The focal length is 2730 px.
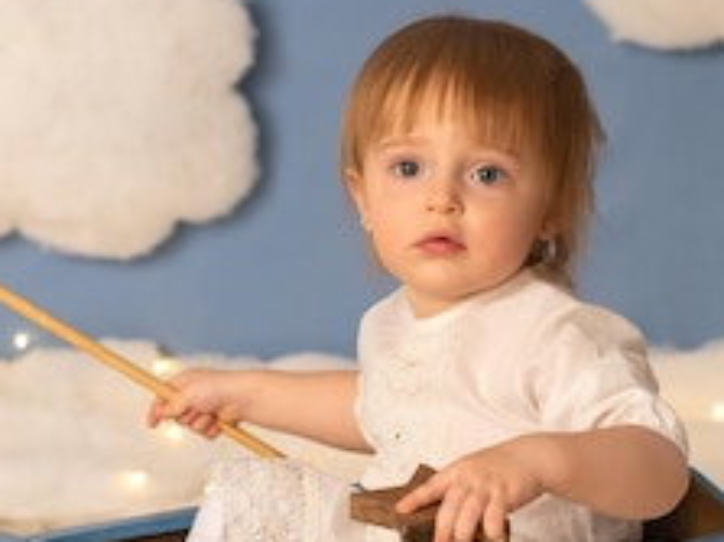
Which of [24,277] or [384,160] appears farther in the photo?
[24,277]

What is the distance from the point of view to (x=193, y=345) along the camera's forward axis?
7.88ft

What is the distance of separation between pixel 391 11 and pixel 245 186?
20 cm

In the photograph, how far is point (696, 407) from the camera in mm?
2397

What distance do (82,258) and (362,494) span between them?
2.88ft

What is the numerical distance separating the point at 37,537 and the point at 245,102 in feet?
2.44

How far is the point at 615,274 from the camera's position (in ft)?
7.89

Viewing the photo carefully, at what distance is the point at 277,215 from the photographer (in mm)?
2391

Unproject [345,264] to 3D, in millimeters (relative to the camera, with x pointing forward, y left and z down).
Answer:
(2397, 14, -6)

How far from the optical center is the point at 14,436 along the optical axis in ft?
7.72

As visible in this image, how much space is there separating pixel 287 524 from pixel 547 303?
0.22 meters

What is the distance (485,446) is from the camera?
67.0 inches

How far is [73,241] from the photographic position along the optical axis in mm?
2364

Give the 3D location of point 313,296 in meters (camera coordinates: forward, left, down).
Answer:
(2.40, 0.04, 0.02)

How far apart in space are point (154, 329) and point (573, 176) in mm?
735

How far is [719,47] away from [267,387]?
2.32 ft

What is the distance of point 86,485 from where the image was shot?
234cm

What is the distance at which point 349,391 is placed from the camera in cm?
183

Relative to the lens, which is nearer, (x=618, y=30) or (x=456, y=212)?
(x=456, y=212)

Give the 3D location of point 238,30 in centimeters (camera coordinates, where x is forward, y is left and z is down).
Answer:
(235, 11, -21)

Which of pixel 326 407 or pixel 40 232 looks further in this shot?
pixel 40 232
